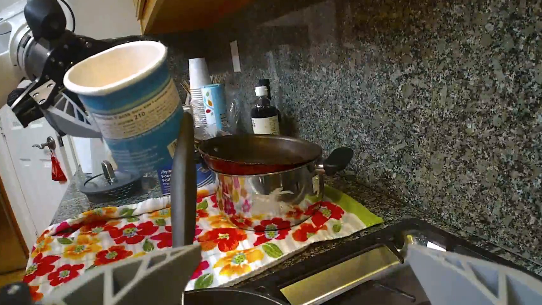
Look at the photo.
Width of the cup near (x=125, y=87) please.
6 cm

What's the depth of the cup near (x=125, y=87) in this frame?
19 cm

